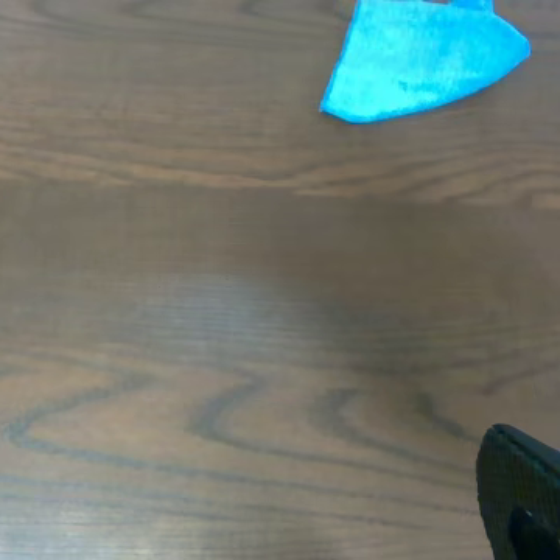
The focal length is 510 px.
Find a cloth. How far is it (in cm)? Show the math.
Pixel: (431, 52)
Edges: (339, 61), (521, 61)
Span in the image = 521 - 339 = 182 px
Real span ≈ 18.2 cm
Distance = focal length * real span / span in the image = 510 * 18.2 / 182 = 51.0 cm
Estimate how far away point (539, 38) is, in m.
0.569
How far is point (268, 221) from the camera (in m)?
0.454
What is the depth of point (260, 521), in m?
0.351
